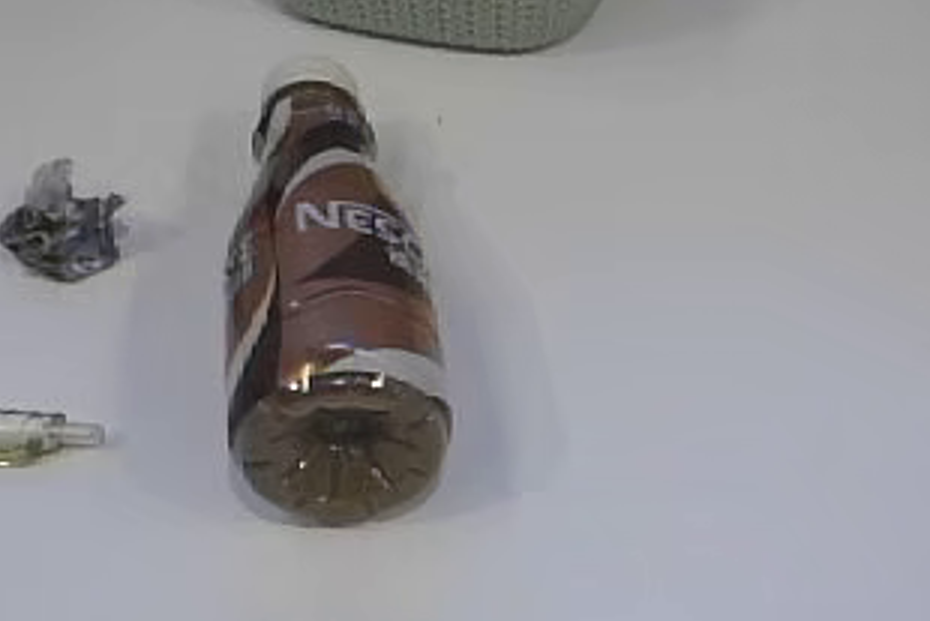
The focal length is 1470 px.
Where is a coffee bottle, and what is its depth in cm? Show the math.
Pixel: (340, 406)
Opposite edges: (229, 292), (427, 292)
Apparent size = 427 - 229 = 198 px
Physical size: about 5.2 cm
Distance from the camera = focal length * physical size / apparent size = 1470 * 5.2 / 198 = 38.6 cm
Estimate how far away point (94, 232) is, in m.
0.459
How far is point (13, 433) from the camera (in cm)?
41.0
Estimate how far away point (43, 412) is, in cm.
42.4
